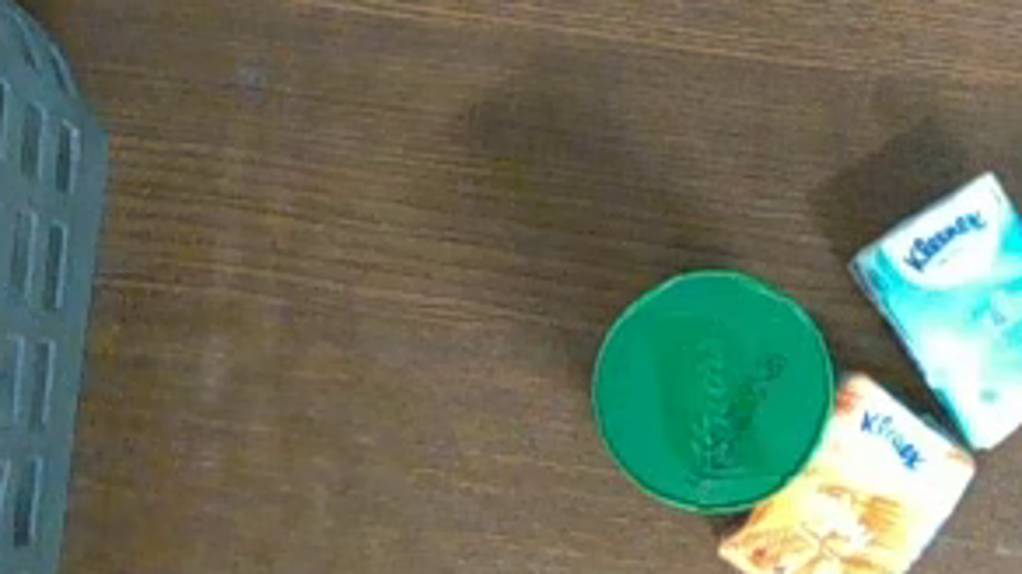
From the camera's view, relative to the green lid, the teal packet is on the right.
The vertical direction in the picture that takes the teal packet to the green lid is down.
